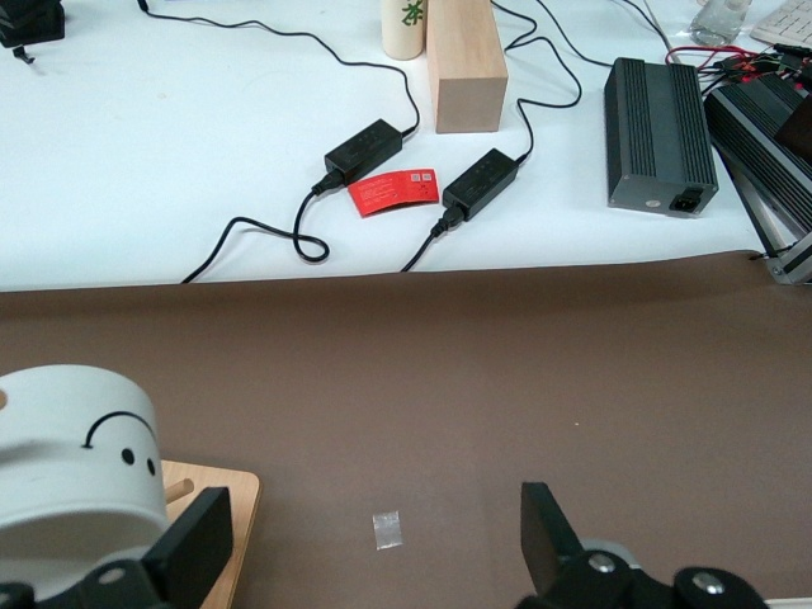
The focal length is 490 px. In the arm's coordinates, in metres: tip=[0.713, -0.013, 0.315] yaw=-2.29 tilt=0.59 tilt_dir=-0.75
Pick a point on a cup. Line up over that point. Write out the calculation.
Cup: pixel (71, 470)
Going straight down, the gripper lands at: (396, 546)
Offset right in the image ≈ -0.128 m
Offset up in the image ≈ 0.016 m
Image right, in the arm's axes = (cos(yaw), sin(yaw)) = (cos(-2.29), sin(-2.29)) = (-0.659, -0.752)
Image up, in the arm's axes = (-sin(yaw), cos(yaw)) = (0.752, -0.659)
Move = offset right × image right + offset up × image up = -0.128 × (-0.659, -0.752) + 0.016 × (0.752, -0.659) = (0.096, 0.086) m
Goal = tip + move = (0.713, -0.013) + (0.096, 0.086) = (0.809, 0.073) m
Length of the move = √(0.096² + 0.086²) = 0.129 m
Already lined up (within 0.02 m)? 0.129 ≥ 0.02, so no
